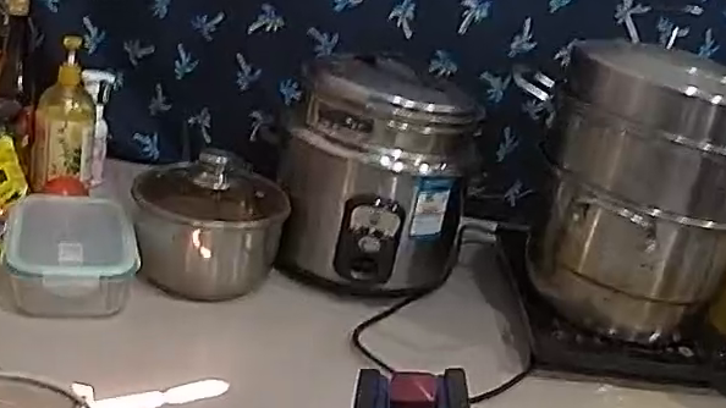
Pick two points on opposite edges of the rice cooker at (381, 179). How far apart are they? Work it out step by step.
Actual size ≈ 22.5 cm
Opposite edges: (281, 164), (463, 192)
Size in the image = √((463 - 281)² + (192 - 164)²) = 184 px
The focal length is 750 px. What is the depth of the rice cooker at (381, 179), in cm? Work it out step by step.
Depth = focal length · actual size / size in the image = 750 · 22.5 / 184 = 91.7 cm
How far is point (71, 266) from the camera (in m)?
0.71
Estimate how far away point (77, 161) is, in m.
0.94
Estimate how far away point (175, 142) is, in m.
1.18
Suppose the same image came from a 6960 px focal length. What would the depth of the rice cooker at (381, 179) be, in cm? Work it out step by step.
Depth = focal length · actual size / size in the image = 6960 · 22.5 / 184 = 851.1 cm
